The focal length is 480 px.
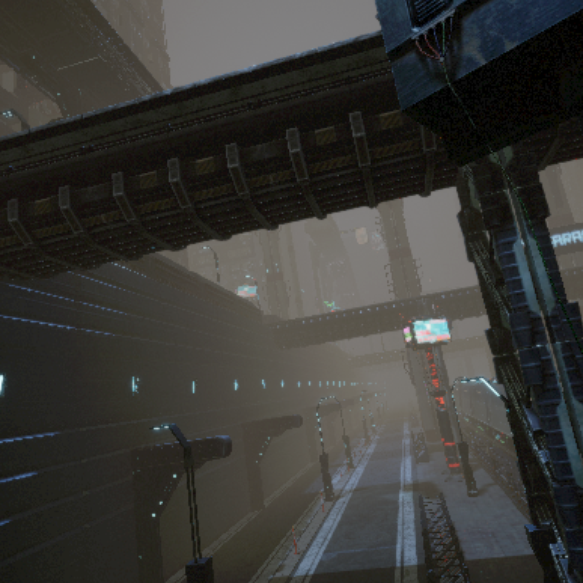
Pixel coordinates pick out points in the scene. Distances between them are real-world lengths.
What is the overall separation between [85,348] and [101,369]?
1344 mm

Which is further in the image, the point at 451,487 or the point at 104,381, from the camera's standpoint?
the point at 451,487

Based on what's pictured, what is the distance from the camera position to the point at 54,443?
1398cm

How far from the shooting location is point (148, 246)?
1254 cm

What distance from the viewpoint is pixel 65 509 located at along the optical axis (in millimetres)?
13923

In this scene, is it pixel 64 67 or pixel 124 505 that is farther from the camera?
pixel 64 67

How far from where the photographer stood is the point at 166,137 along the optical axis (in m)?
10.4

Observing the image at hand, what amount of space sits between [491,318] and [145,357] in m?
13.8

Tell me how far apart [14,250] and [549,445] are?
1231 cm

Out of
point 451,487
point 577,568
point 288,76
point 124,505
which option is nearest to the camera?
point 577,568

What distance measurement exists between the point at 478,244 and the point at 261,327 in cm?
2713

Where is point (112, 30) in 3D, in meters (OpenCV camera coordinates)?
(-8.53, -12.45, 22.88)

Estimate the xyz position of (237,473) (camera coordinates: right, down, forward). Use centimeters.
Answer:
(-300, 1007, 2706)

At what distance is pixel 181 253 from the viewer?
4838 centimetres

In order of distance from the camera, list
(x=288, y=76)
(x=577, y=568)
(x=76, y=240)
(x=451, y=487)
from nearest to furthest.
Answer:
(x=577, y=568) < (x=288, y=76) < (x=76, y=240) < (x=451, y=487)

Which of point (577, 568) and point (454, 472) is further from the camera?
point (454, 472)

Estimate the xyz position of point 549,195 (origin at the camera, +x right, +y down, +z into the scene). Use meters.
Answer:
(25.38, -9.56, 46.75)

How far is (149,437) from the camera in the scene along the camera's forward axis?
18.9m

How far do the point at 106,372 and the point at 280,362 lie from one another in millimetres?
25176

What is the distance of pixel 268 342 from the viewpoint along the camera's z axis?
127 ft

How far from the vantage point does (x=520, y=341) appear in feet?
28.4

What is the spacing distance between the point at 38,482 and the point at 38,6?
18811 millimetres

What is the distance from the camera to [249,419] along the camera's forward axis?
1233 inches
